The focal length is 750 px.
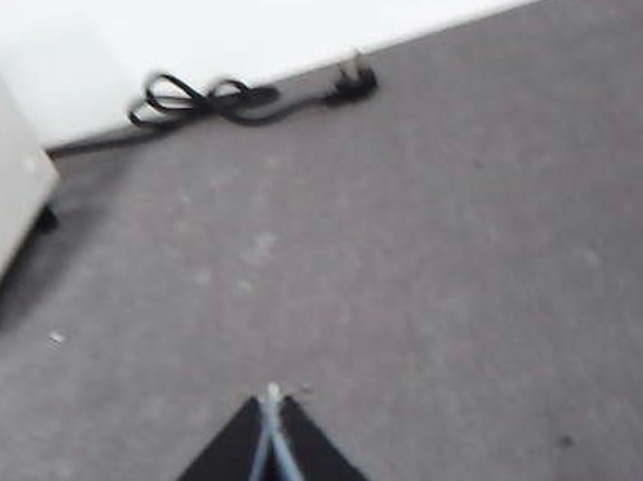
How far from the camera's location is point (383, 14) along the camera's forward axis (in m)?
0.76

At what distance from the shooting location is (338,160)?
23.23 inches

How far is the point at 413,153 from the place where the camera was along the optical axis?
564mm

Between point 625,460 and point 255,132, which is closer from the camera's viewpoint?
point 625,460

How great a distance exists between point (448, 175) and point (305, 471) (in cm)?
44.0

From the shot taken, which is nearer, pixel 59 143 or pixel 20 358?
pixel 20 358

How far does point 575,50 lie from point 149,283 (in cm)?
38.7

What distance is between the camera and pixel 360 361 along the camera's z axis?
15.31 inches

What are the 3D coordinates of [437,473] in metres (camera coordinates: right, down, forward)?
(0.049, 0.099, 0.318)

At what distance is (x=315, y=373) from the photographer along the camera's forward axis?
1.283 feet

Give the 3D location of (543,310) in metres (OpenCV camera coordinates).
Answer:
(0.111, 0.035, 0.383)

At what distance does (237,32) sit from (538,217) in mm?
429

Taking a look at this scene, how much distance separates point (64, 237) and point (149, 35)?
0.844 feet

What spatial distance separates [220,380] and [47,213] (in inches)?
12.12

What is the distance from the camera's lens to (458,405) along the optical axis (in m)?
0.35

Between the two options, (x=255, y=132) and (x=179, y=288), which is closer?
(x=179, y=288)

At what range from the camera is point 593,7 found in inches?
27.17

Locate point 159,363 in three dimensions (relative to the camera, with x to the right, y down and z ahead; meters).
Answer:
(-0.096, 0.073, 0.436)

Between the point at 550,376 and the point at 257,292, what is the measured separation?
19.2 centimetres

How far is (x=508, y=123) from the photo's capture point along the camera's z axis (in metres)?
0.56

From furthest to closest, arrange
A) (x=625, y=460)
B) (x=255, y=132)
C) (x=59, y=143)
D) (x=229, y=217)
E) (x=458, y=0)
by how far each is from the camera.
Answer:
(x=59, y=143)
(x=458, y=0)
(x=255, y=132)
(x=229, y=217)
(x=625, y=460)

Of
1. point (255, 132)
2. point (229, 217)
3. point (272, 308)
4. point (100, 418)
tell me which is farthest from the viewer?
point (255, 132)

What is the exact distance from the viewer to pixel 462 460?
0.32 meters
